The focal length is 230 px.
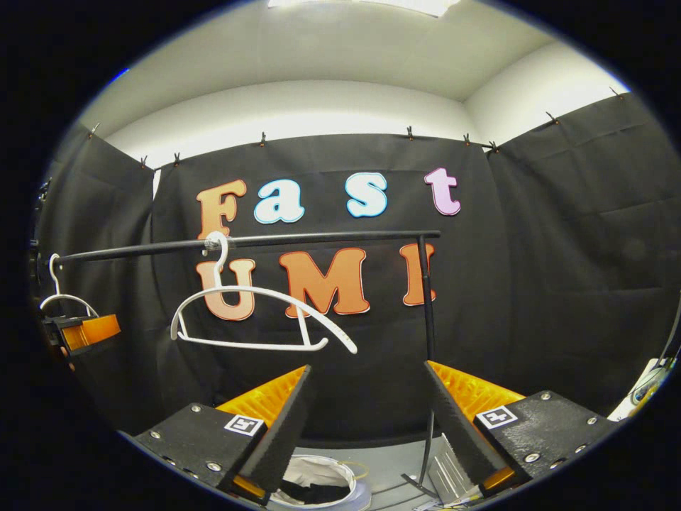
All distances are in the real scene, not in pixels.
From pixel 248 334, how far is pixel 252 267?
36.9cm

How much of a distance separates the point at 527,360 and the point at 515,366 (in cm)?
9.6

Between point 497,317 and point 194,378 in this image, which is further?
point 497,317

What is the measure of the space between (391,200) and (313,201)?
415 millimetres

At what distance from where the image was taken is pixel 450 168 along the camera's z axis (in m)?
1.25

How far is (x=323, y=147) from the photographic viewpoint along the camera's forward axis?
1.19 meters

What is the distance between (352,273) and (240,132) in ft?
4.79

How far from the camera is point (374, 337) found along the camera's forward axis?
998 mm

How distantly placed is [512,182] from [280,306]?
1.68 m

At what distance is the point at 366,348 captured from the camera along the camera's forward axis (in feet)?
3.24

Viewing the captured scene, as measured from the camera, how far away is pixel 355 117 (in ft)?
5.00

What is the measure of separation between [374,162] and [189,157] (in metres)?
1.18

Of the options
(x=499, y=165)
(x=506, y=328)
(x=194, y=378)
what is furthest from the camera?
(x=499, y=165)

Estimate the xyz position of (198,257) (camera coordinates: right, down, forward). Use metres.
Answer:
(-0.690, 0.009, 0.946)

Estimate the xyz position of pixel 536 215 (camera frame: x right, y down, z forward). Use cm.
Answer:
(115.7, -28.7, 95.4)

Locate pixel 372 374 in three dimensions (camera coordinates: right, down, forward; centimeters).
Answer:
(14.6, 66.3, 96.7)

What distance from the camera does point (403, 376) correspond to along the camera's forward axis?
0.97 m

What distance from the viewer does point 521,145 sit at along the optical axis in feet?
3.45

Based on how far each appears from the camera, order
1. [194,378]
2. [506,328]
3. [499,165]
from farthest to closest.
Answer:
[499,165] > [506,328] > [194,378]

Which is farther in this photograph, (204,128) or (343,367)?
(204,128)

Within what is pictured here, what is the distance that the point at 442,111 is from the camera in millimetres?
1754

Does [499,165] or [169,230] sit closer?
[169,230]

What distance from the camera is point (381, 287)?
1042mm
